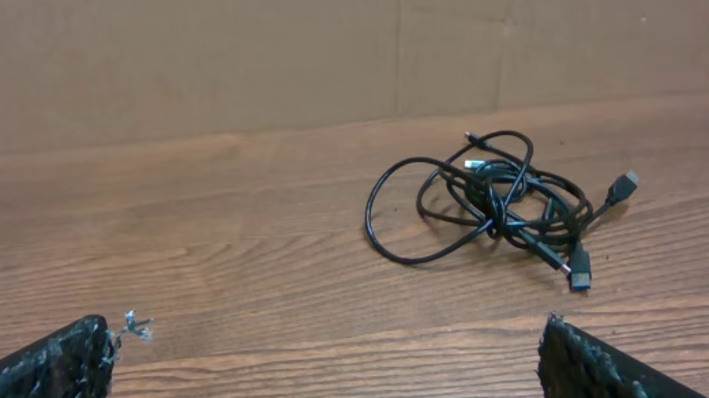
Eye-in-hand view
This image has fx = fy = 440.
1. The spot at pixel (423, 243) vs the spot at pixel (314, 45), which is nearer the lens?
The spot at pixel (423, 243).
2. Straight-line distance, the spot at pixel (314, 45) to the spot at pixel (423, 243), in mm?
Just about 315 mm.
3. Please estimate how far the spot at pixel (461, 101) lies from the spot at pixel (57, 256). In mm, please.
I'd say 527 mm.
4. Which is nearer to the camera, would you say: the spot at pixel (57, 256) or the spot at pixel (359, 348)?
The spot at pixel (359, 348), I think.
